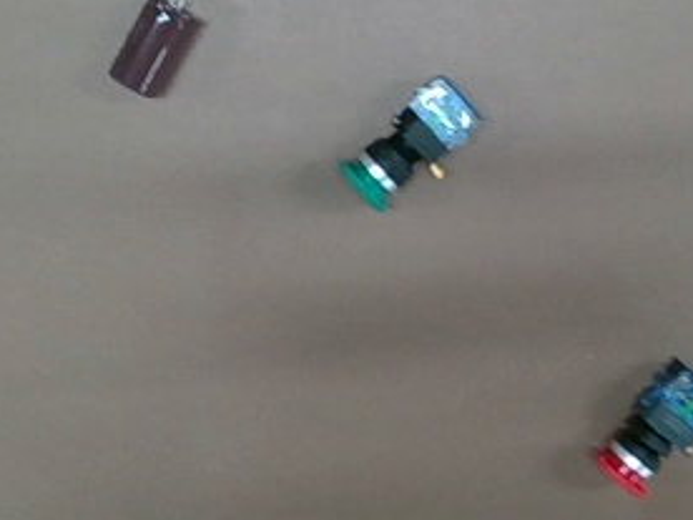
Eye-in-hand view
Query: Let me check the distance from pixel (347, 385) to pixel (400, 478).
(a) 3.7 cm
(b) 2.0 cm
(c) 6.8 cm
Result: (c)
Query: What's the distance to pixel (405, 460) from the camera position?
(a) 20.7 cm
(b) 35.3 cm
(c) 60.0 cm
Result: (c)
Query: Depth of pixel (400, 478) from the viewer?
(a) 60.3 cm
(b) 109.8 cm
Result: (a)
